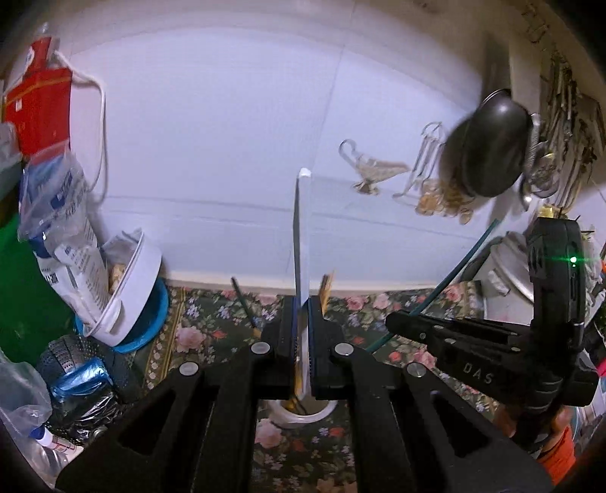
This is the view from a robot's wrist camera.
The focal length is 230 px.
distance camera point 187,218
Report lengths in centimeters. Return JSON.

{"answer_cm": 34.0}

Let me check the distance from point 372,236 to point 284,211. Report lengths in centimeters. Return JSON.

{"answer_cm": 17.4}

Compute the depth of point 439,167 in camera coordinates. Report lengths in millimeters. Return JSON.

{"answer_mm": 353}

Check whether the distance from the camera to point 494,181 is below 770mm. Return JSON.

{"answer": true}

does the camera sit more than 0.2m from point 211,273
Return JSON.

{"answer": true}

